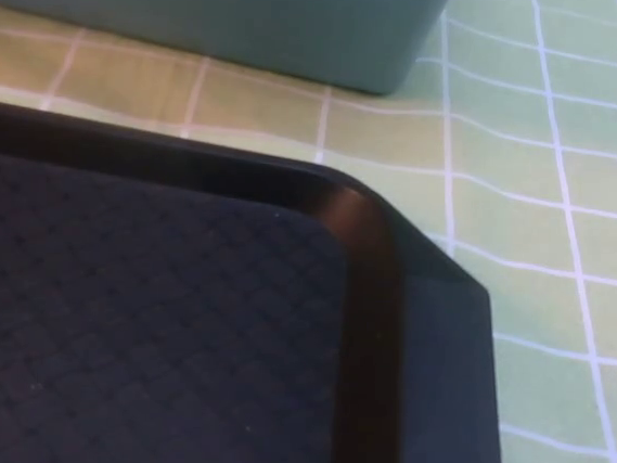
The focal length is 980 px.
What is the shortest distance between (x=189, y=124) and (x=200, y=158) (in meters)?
0.039

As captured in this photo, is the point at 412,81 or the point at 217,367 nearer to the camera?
the point at 217,367

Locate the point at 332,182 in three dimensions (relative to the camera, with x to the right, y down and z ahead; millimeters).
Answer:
(7, -15, 304)

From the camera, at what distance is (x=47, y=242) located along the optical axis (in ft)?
0.926

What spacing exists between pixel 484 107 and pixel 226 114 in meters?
0.096

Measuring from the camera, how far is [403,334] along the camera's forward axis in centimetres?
23.7

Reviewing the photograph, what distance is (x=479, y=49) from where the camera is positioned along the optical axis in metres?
0.401

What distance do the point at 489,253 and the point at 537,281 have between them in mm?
18

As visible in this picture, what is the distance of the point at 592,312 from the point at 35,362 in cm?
15.7

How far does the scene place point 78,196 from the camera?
0.298 meters

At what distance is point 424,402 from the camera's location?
0.219 m

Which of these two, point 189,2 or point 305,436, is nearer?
point 305,436

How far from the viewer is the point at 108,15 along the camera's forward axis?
358 millimetres

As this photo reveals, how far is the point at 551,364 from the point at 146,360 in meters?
0.110

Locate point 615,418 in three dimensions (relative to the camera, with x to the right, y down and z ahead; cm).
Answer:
(8.3, 5.0, 25.7)

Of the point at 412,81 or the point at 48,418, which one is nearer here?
the point at 48,418

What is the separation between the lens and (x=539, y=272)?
29.9 cm

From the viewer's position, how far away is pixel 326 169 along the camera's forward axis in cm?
30.7

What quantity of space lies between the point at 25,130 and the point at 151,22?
0.240 feet

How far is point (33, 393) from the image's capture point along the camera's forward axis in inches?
9.47

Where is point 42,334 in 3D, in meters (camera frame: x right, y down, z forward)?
(-0.066, 0.026, 0.255)
